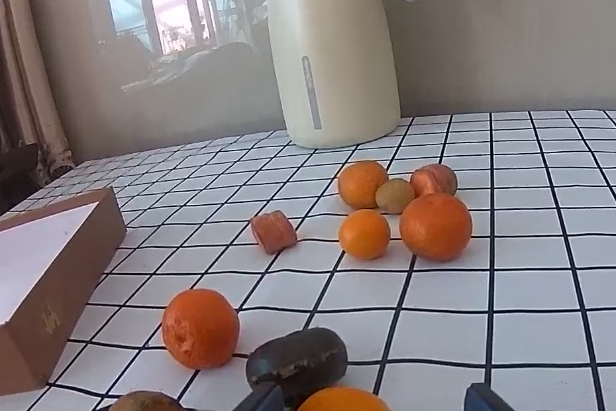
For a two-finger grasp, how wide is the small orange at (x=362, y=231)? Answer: 3 cm
